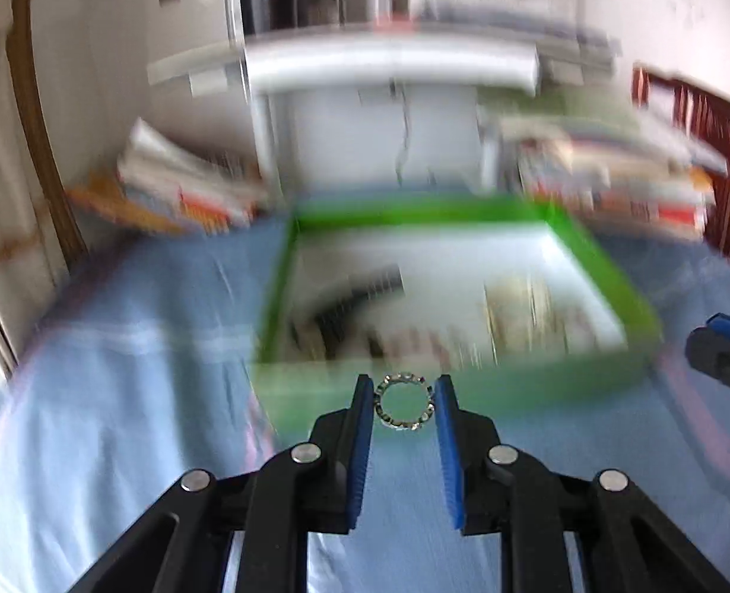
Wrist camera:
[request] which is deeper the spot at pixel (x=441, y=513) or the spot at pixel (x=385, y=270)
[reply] the spot at pixel (x=385, y=270)
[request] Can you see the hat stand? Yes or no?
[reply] no
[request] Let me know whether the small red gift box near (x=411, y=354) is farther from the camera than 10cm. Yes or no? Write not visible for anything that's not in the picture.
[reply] not visible
